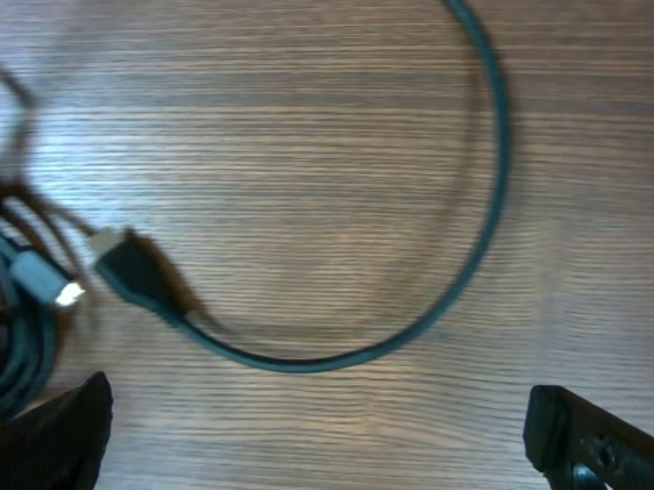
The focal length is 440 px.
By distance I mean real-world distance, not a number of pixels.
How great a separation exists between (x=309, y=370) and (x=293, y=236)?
6.2 cm

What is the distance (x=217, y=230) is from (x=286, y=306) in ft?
0.151

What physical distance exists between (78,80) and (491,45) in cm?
18.0

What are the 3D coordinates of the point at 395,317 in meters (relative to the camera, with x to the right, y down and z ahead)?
(0.031, 0.032, 0.197)

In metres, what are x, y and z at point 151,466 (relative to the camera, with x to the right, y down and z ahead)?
(-0.083, 0.105, 0.208)

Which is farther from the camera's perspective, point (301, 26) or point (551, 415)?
point (301, 26)

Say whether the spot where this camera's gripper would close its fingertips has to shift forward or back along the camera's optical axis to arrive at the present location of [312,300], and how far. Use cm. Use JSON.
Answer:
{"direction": "forward", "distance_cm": 10.3}

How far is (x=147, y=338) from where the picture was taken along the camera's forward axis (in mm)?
203

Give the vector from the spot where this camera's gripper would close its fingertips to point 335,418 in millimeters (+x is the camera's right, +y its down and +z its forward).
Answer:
(5, 45, 107)

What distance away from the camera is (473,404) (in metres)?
0.199

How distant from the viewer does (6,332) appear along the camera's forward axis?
205 millimetres

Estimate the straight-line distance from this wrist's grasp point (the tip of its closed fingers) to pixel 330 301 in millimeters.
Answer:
103

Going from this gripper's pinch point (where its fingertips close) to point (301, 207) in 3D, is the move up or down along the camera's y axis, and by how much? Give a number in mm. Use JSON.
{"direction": "up", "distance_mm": 51}

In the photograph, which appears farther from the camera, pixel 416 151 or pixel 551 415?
pixel 416 151

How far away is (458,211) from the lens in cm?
19.1

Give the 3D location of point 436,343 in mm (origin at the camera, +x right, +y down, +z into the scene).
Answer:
(49, 44, 197)

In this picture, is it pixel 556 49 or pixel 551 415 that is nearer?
pixel 551 415

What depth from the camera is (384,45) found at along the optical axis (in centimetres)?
18.6

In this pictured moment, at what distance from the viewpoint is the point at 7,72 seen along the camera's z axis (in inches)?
7.67

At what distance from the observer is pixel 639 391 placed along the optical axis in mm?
195

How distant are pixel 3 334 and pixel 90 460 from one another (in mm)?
158

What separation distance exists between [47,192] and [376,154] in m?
0.150

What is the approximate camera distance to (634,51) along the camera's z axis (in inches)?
7.15

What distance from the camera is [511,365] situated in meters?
0.197

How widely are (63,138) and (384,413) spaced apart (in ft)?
0.627
